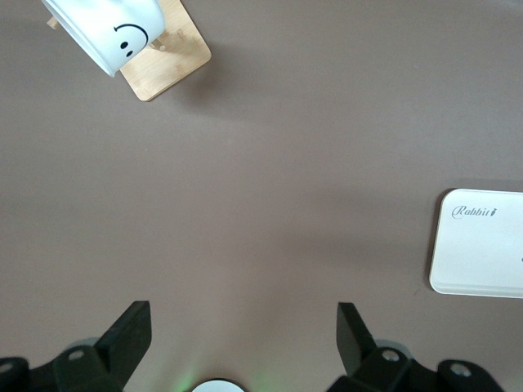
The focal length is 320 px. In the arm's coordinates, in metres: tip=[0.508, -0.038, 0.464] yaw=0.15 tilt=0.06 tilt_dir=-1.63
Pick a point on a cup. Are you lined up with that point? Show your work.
Cup: pixel (113, 30)
Where the gripper would land: (261, 196)
Offset right in the image ~ -0.137 m
Offset up in the image ~ 0.208 m
Image right, in the arm's axes = (cos(yaw), sin(yaw)) = (cos(0.15), sin(0.15)) = (0.989, 0.149)
Image up, in the arm's axes = (-sin(yaw), cos(yaw)) = (-0.149, 0.989)
Move = offset right * image right + offset up * image up = -0.137 * (0.989, 0.149) + 0.208 * (-0.149, 0.989) = (-0.166, 0.185) m
Target = tip + move = (0.508, -0.038) + (-0.166, 0.185) = (0.342, 0.147) m
Length of the move = sqrt((-0.166)**2 + 0.185**2) = 0.249 m
Lined up (within 0.02 m)? 0.249 >= 0.02, so no
